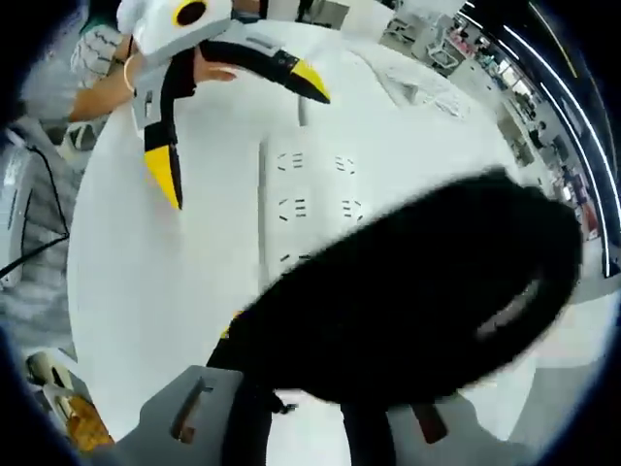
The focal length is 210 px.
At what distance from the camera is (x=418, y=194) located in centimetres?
25.8

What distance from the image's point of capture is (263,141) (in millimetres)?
219

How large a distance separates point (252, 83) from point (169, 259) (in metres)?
0.264

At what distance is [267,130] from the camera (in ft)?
0.734

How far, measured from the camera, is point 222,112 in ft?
0.708

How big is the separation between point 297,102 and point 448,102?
1.218 feet

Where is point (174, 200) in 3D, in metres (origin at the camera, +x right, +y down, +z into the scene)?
(-0.103, -0.024, 0.131)

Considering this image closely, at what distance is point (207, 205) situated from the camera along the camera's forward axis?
0.188m

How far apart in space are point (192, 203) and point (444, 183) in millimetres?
366

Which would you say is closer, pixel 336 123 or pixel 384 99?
pixel 336 123

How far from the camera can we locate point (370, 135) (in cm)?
26.4

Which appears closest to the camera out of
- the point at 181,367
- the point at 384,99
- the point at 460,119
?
the point at 181,367

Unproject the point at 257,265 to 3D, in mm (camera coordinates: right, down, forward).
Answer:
(-48, 31, 187)

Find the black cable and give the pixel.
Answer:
(427, 300)

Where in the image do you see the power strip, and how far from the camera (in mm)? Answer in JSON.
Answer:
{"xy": [310, 204], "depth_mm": 179}

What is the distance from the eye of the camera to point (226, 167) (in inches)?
7.93

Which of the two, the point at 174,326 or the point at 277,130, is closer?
the point at 174,326

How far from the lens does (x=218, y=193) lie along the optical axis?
193 millimetres

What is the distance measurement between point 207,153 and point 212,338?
0.194m
